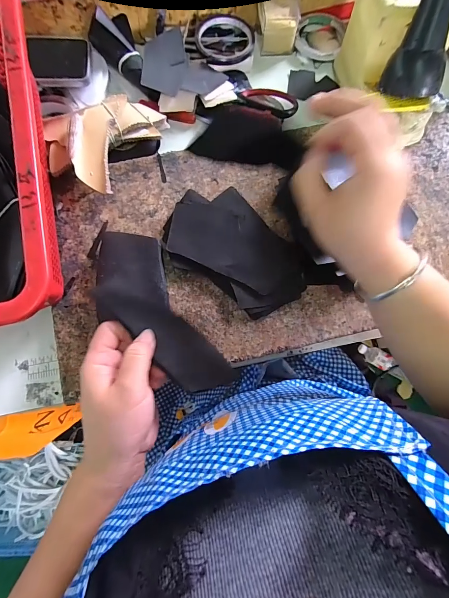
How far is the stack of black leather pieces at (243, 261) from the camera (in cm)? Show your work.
Edges: (187, 191), (294, 301)
Real span ≈ 19.4 cm
Span in the image = √((294 − 187)² + (301 − 191)²) = 153 px
Focal length ≈ 300 px
Distance from the camera = focal length × real span / span in the image = 300 × 19.4 / 153 = 38.0 cm
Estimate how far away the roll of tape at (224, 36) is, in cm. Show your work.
Edges: (195, 39), (254, 39)
Real span ≈ 9.1 cm
Span in the image = 254 − 195 = 59 px
Distance from the camera = focal length × real span / span in the image = 300 × 9.1 / 59 = 46.3 cm
